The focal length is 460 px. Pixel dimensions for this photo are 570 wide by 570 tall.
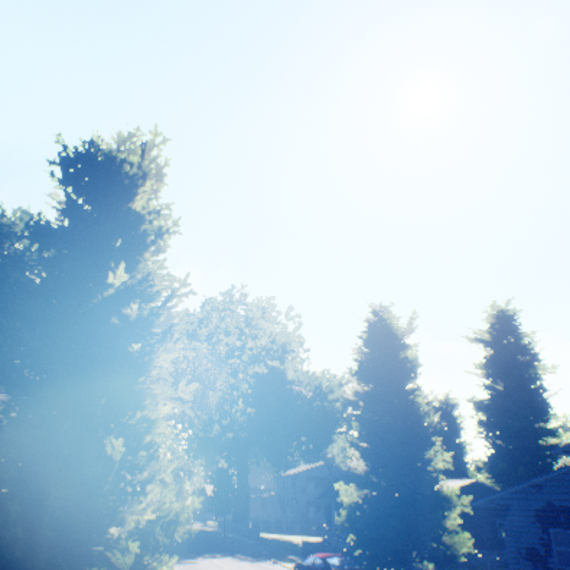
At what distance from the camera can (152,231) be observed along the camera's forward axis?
1517 centimetres

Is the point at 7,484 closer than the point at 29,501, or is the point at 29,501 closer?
the point at 29,501

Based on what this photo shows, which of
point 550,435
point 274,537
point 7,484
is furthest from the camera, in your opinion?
point 274,537

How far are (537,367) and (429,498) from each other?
104ft

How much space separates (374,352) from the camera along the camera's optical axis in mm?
28996

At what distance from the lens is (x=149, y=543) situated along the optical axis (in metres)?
11.9

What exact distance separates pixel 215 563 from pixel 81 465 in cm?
2292

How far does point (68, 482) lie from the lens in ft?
34.4

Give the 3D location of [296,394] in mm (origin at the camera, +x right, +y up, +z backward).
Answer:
(1197, -14002, -57696)

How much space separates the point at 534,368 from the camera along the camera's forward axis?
166ft

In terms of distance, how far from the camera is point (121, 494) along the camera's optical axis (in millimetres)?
10773

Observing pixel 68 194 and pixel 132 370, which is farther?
pixel 68 194

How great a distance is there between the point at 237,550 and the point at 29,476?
3193 centimetres

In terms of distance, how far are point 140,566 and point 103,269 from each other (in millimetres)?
8017

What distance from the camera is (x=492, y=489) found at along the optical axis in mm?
42139

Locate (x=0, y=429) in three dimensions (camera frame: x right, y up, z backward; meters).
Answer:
(-6.99, -3.55, -10.41)

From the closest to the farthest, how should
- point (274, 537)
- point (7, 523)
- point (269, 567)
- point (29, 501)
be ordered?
point (7, 523) → point (29, 501) → point (269, 567) → point (274, 537)

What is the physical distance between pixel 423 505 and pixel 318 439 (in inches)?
1389

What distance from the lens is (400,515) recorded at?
898 inches

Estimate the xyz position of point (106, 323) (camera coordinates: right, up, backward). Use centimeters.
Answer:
(-492, -109, -1210)

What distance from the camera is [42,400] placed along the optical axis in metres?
11.7

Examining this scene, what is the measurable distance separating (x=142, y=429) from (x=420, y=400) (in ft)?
62.0

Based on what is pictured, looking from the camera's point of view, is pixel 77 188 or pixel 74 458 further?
pixel 77 188
